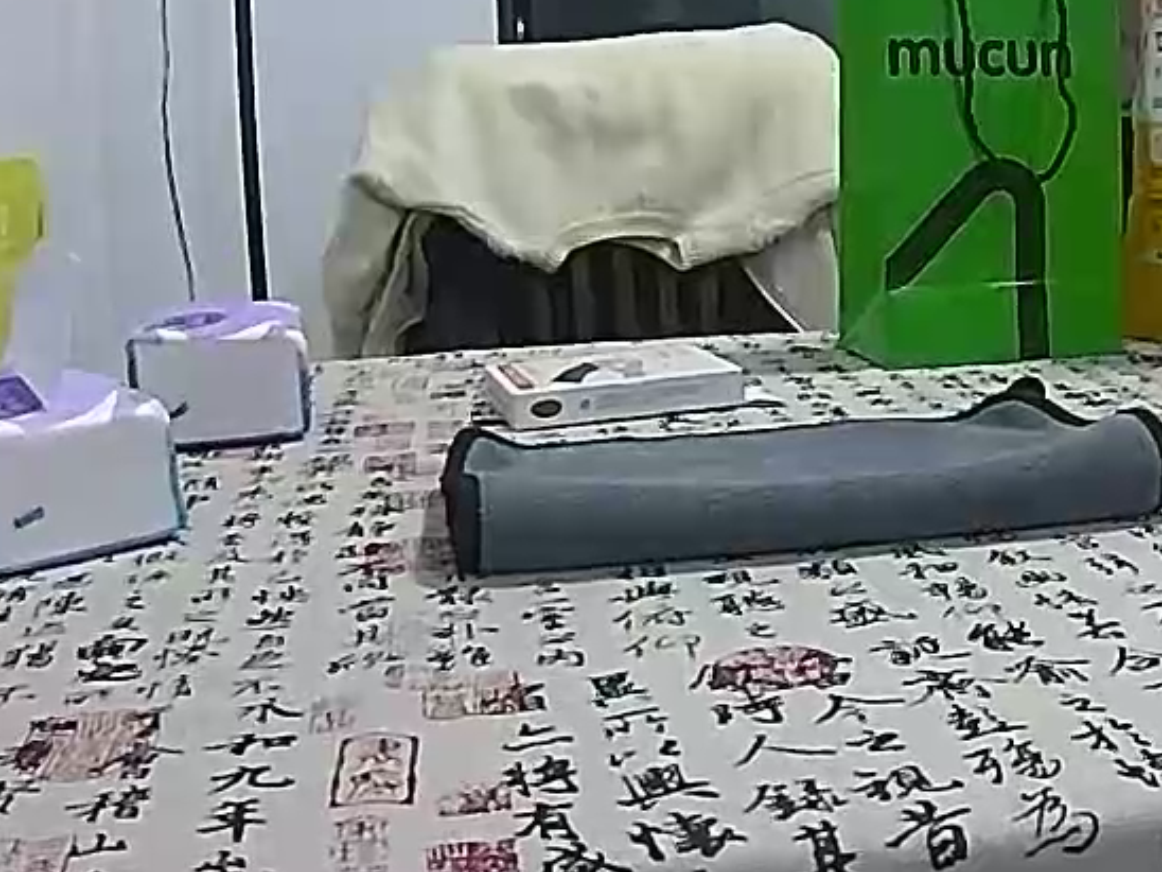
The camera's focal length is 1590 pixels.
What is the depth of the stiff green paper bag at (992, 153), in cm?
104.7
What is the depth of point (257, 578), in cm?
59.3
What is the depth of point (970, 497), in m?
0.623
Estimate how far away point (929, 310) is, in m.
1.003
